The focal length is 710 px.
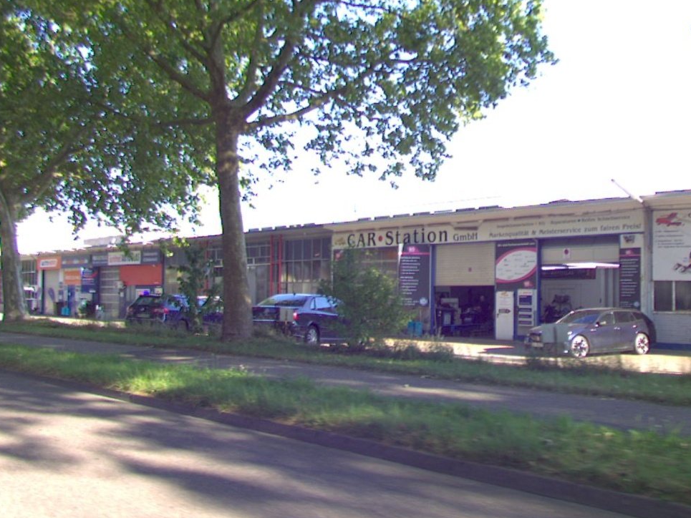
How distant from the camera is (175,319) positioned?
68.1ft

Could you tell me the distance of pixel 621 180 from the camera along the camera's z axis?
23.0 meters

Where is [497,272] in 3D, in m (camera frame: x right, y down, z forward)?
(6.33, 0.56, 29.14)

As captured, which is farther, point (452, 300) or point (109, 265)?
point (109, 265)

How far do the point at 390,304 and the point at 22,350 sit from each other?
22.8ft

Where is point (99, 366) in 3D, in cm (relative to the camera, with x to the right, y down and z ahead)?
(-374, 162, 1155)

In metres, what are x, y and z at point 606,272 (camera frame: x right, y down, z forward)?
(12.67, 0.63, 33.44)

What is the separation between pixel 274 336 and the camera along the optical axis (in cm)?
1601

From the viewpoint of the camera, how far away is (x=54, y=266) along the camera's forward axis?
63456mm

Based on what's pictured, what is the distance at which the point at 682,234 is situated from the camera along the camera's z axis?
23.4 metres

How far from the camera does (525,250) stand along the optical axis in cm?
2814

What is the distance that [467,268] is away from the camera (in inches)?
1201

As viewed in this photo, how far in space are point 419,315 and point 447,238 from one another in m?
17.5

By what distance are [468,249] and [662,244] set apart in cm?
882

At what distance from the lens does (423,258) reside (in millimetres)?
32033

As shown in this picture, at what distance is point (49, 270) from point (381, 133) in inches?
1957

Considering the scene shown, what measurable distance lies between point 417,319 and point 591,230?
48.8 ft

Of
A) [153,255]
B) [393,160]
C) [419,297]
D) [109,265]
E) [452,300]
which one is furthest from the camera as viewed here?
[109,265]

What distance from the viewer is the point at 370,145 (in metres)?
21.4

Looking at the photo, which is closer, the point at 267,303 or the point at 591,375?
the point at 591,375

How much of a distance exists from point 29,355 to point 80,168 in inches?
899

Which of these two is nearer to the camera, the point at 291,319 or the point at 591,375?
the point at 591,375

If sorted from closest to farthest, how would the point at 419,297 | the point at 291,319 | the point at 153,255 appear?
the point at 419,297 → the point at 291,319 → the point at 153,255
